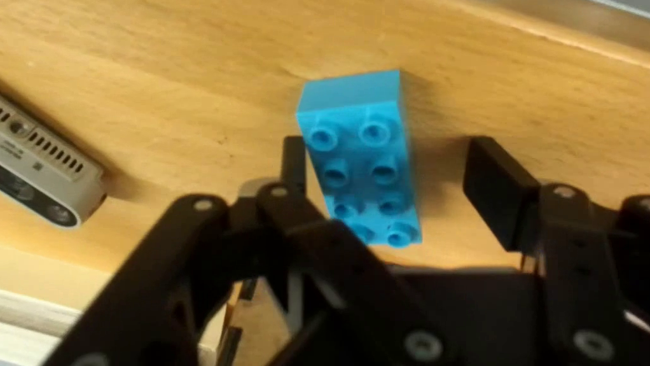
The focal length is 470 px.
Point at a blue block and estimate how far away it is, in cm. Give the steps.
Pixel: (360, 158)
Edge pixels: (315, 170), (410, 156)
Size in the image = sqrt((410 - 315)**2 + (170 - 156)**2) = 96 px
True size ~ 3.2 cm
Distance from the camera = focal length * true size / size in the image = 470 * 3.2 / 96 = 15.7 cm
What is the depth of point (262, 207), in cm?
11.7
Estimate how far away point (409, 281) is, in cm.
9.1
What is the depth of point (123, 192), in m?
0.223
